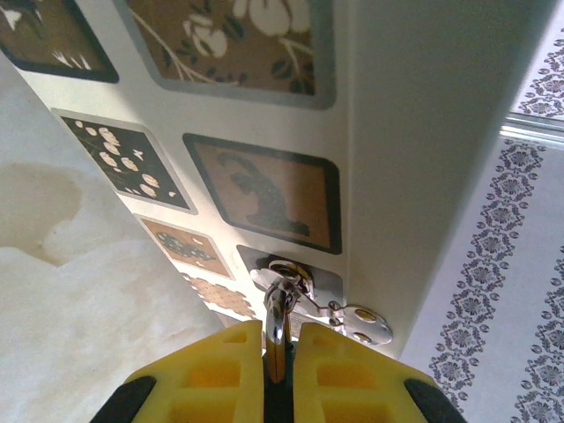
<question>How much is the distance from the spot at column 130, row 382 to the spot at column 34, row 391 in centimeters? Return JSON.</question>
<answer>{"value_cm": 7.5}</answer>
<question>I want to know how far the spot at column 430, row 311 is from the camera. Measure in centimeters. Return JSON.</question>
<answer>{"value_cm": 63.4}</answer>
<question>the depth at the spot at column 130, row 382 in centimeters? Return JSON.</question>
<answer>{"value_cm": 6.3}</answer>
<question>How far into the scene is the spot at column 471, row 137, counting from the camera in centimeters? Return JSON.</question>
<answer>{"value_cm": 3.9}</answer>
